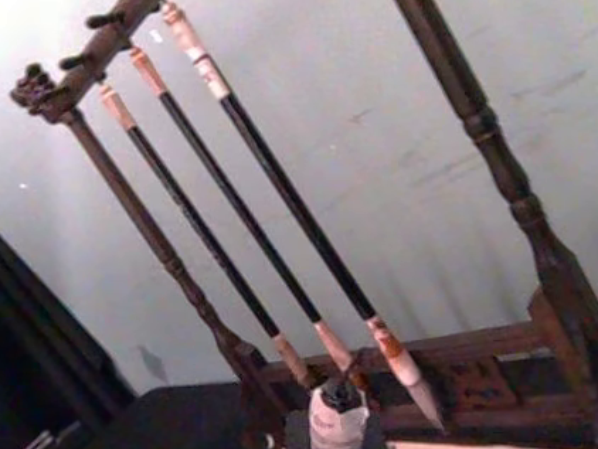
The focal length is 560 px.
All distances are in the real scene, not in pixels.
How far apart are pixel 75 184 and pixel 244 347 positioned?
401 millimetres

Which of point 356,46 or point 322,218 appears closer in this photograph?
point 356,46

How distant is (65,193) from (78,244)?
9.3 centimetres

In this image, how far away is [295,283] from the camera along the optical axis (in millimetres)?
319

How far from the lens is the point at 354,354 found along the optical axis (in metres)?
0.332

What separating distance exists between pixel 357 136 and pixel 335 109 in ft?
0.081

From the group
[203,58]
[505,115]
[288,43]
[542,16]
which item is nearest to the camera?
[203,58]

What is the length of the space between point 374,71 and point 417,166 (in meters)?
0.070

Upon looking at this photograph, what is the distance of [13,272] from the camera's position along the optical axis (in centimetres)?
94.1

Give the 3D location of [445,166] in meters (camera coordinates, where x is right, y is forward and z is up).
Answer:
(0.098, 0.371, 0.038)

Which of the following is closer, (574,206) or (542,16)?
(542,16)

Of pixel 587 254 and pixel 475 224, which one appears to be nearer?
pixel 587 254

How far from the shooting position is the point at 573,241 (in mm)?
342

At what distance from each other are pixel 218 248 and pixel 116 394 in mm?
754

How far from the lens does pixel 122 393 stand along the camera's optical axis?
98.7 centimetres

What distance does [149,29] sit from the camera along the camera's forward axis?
46.3cm

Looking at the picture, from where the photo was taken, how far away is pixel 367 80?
370 mm

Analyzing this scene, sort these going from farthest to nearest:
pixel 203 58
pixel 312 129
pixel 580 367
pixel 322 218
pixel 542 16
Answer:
pixel 322 218
pixel 312 129
pixel 542 16
pixel 203 58
pixel 580 367

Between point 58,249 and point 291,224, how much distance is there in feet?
1.633

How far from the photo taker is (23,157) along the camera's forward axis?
738mm

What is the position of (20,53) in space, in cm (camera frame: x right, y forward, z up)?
(-29.8, 60.7, 18.3)

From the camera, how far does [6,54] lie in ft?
2.047

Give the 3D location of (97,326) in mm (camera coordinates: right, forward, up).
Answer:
(-334, 922, -170)
